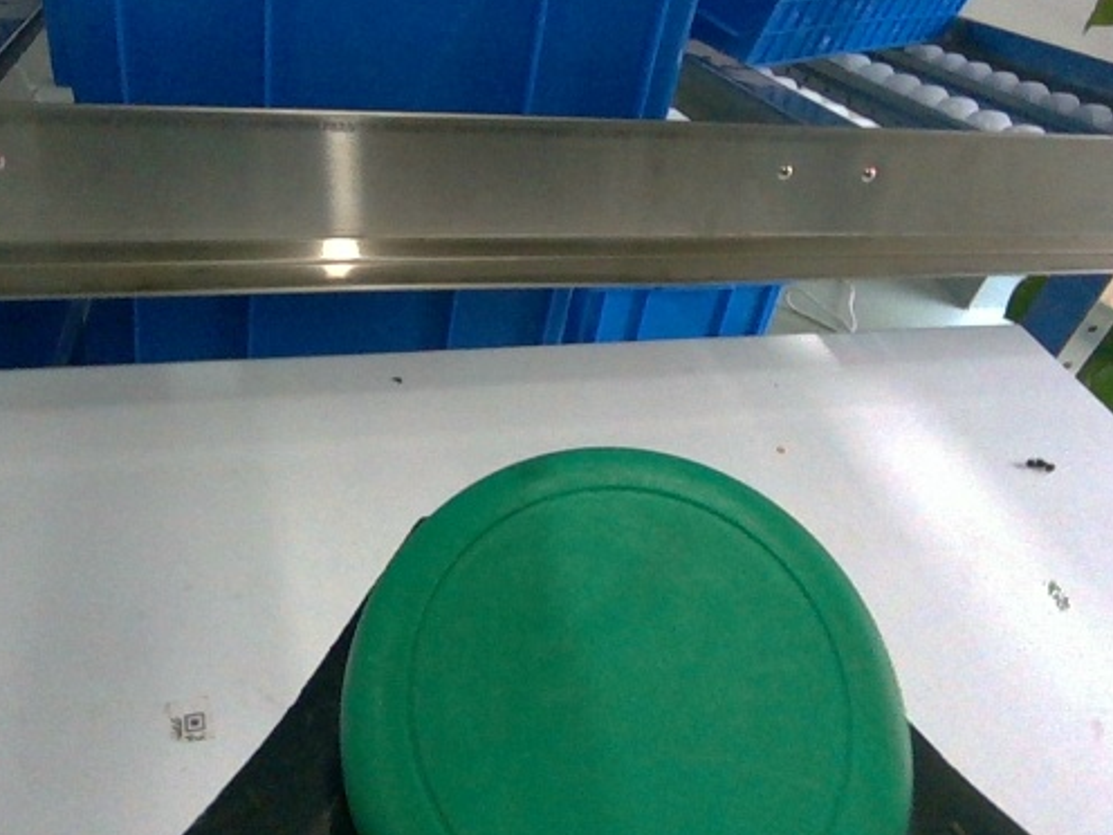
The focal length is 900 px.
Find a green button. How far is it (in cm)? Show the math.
Pixel: (622, 665)
Endpoints: (348, 657), (887, 657)
Size in the image = 887 - 348 = 539 px
True size ≈ 4.1 cm
Depth = focal length × true size / size in the image = 900 × 4.1 / 539 = 6.8 cm
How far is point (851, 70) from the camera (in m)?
0.823
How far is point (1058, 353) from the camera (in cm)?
92.7
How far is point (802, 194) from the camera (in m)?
0.520
